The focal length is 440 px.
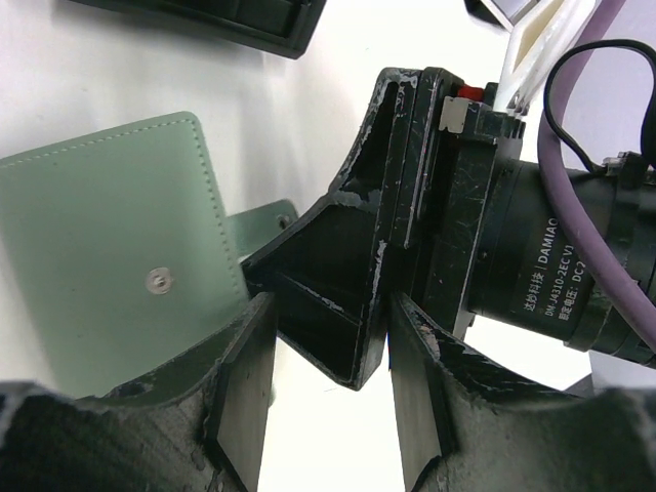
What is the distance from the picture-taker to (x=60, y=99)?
181 millimetres

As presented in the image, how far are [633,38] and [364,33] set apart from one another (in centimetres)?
45.6

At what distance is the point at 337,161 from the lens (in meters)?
0.287

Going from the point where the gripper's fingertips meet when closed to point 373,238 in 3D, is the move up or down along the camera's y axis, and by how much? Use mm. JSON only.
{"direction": "up", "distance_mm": 22}

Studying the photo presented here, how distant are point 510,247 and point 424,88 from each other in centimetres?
5.5

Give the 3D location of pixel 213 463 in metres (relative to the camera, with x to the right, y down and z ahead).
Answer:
(-0.018, 0.034, 0.070)

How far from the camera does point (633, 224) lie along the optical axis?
0.124 m

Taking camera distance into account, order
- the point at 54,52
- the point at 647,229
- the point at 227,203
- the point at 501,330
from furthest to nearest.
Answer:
the point at 501,330, the point at 227,203, the point at 54,52, the point at 647,229

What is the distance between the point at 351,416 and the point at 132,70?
216 millimetres

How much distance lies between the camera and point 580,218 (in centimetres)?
12.3

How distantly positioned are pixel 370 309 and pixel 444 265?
27 millimetres

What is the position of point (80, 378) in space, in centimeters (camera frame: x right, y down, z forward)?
(-8.6, 4.6, 15.5)

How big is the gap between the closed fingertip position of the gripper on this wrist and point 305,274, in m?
0.021

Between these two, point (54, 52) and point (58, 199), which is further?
point (54, 52)

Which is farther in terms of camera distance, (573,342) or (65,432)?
(573,342)

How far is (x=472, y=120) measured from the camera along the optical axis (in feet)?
0.386

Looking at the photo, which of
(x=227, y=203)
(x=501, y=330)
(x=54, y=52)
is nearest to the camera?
(x=54, y=52)

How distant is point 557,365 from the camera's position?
18.70 inches

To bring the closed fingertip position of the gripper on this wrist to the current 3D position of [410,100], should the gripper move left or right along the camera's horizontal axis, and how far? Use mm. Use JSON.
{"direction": "right", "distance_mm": 21}

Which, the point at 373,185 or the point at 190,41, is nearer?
the point at 373,185

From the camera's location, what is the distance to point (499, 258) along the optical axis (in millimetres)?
136

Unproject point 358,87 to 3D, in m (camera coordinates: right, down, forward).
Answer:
(0.021, -0.112, 0.314)

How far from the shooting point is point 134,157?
0.145 metres

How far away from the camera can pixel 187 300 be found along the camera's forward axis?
155 mm

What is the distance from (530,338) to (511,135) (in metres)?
0.358

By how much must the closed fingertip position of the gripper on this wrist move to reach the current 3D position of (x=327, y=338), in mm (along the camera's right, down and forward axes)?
(-1, 14, 10)

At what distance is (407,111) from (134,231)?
3.77 inches
